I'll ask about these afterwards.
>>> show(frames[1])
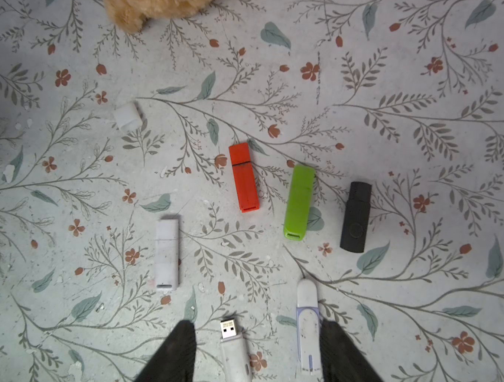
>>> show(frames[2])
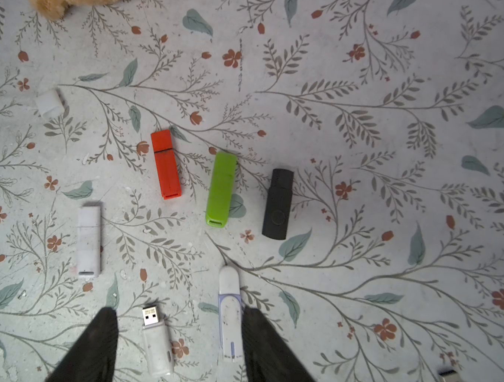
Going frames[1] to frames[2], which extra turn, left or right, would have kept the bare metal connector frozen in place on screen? Left
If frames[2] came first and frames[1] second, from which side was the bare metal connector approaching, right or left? Left
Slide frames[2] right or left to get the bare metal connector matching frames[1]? Right
